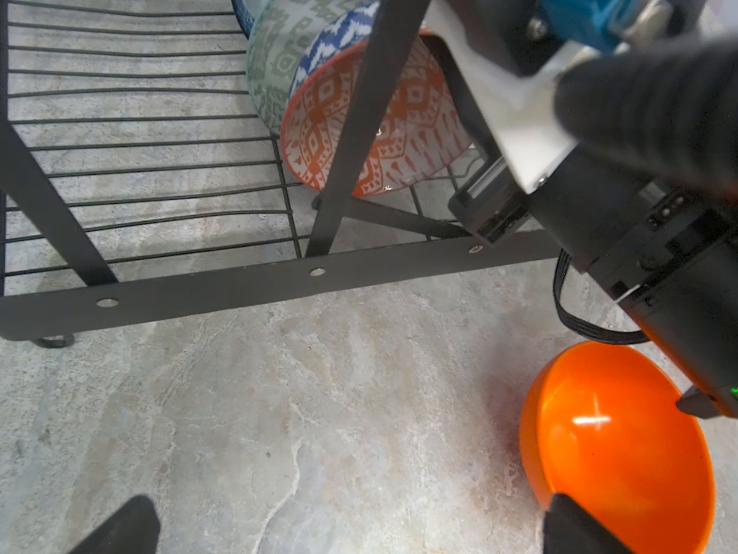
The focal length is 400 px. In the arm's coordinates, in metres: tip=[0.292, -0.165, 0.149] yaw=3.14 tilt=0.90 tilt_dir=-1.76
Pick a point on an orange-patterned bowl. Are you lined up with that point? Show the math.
Orange-patterned bowl: pixel (405, 137)
Spot straight below the gripper: (287, 493)
Error right in the image ≈ 0.057 m
Error up in the image ≈ 0.189 m
Image right, in the arm's axes = (cos(yaw), sin(yaw)) = (cos(3.14), sin(3.14)) = (-1.000, 0.002)
Image up, in the arm's axes = (-sin(yaw), cos(yaw)) = (-0.002, -1.000)
Move = error right × image right + error up × image up = 0.057 × (-1.000, 0.002) + 0.189 × (-0.002, -1.000) = (-0.057, -0.189) m
New position = tip + move = (0.292, -0.165) + (-0.057, -0.189) = (0.235, -0.354) m
Distance to move = √((-0.057)² + (-0.189)²) = 0.197 m
Lined up (within 0.02 m)? 0.197 ≥ 0.02, so no
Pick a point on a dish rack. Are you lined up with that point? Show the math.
Dish rack: pixel (117, 204)
Spot straight below the gripper: (287, 493)
Error right in the image ≈ -0.114 m
Error up in the image ≈ 0.153 m
Image right, in the arm's axes = (cos(yaw), sin(yaw)) = (cos(3.14), sin(3.14)) = (-1.000, 0.002)
Image up, in the arm's axes = (-sin(yaw), cos(yaw)) = (-0.002, -1.000)
Move = error right × image right + error up × image up = -0.114 × (-1.000, 0.002) + 0.153 × (-0.002, -1.000) = (0.114, -0.153) m
New position = tip + move = (0.292, -0.165) + (0.114, -0.153) = (0.406, -0.318) m
Distance to move = √(0.114² + (-0.153)²) = 0.191 m
Lined up (within 0.02 m)? 0.191 ≥ 0.02, so no
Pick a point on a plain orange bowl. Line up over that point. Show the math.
Plain orange bowl: pixel (611, 447)
Spot straight below the gripper: (287, 493)
Error right in the image ≈ 0.198 m
Error up in the image ≈ 0.021 m
Image right, in the arm's axes = (cos(yaw), sin(yaw)) = (cos(3.14), sin(3.14)) = (-1.000, 0.002)
Image up, in the arm's axes = (-sin(yaw), cos(yaw)) = (-0.002, -1.000)
Move = error right × image right + error up × image up = 0.198 × (-1.000, 0.002) + 0.021 × (-0.002, -1.000) = (-0.198, -0.021) m
New position = tip + move = (0.292, -0.165) + (-0.198, -0.021) = (0.094, -0.186) m
Distance to move = √((-0.198)² + (-0.021)²) = 0.199 m
Lined up already (within 0.02 m)? 0.199 ≥ 0.02, so no
